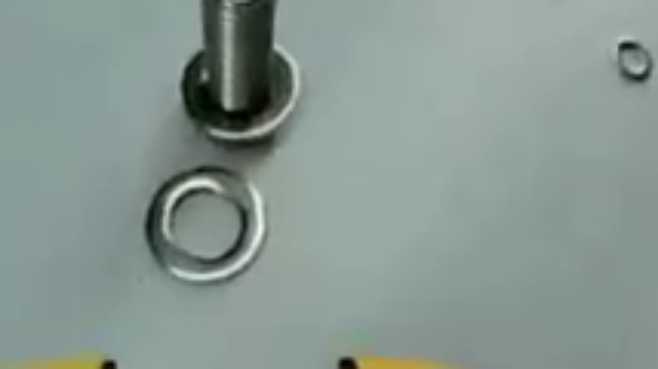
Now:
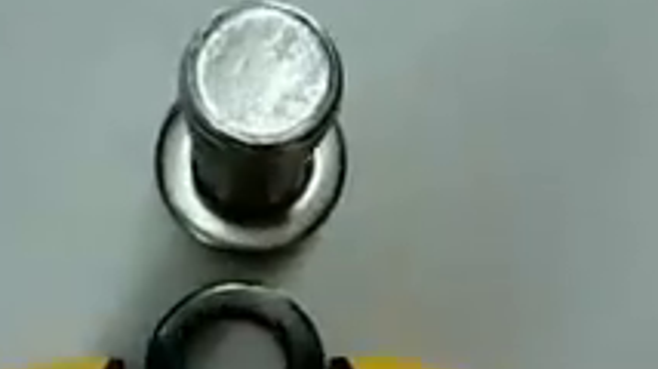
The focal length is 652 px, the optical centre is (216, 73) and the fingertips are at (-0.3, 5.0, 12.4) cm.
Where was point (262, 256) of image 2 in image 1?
[238, 158]
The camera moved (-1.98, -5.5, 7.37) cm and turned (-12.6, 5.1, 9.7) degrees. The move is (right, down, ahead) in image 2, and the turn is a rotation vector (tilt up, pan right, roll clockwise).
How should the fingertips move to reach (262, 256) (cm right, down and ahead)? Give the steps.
Match in image 1: (238, 158)
Lens distortion: small
Without the rotation = (238, 158) rotated by (12.6, -5.1, -9.7) degrees = (182, 15)
Parallax in y = 15 − 256 = -241 px
Pixels from centre = 15 − 73 = -58 px
Depth = (focal length × move down − pixels from centre × move ahead) / parallax = (652 × (-5.5) − (-58) × 7.37) / (-241) = (-3586 − (-427.46)) / (-241) = -3158.54 / (-241) = 13.1 cm
Right of the camera = (x − centre x) × depth / focal length = (262 − 216) × 13.1 / 652 = 0.9 cm
Down from the camera = (y − centre y) × depth / focal length = (256 − 73) × 13.1 / 652 = 3.7 cm
Offset = (right, down, depth) − fingertips = (0.9, 3.7, 13.1) − (-0.3, 5.0, 12.4) = (1.2, -1.3, 0.7) cm
Between the fingers? maybe
